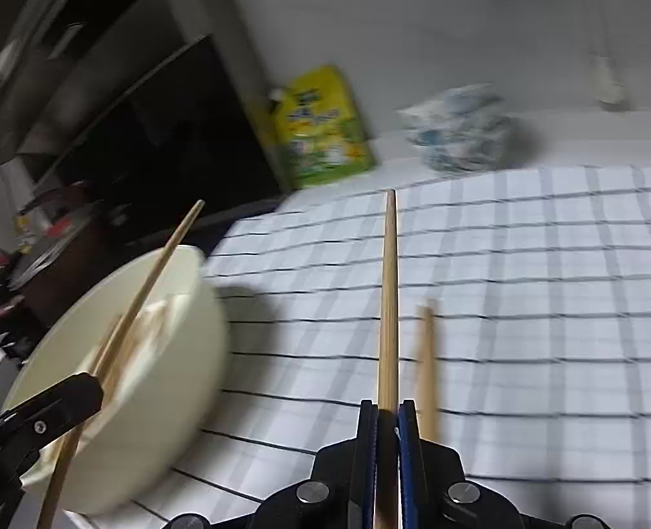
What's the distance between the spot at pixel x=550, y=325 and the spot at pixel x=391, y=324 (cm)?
The distance is about 14.4 centimeters.
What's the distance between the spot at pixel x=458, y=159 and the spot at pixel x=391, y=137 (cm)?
The distance is about 18.0 centimeters.
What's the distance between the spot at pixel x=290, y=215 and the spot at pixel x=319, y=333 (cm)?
The distance is about 24.2 centimeters.
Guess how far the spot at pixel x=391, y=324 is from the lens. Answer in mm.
It's about 145 millimeters away.
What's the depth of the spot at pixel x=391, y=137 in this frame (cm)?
56.3 centimeters or so.
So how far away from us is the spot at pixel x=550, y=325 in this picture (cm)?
It's about 22.4 centimeters away.
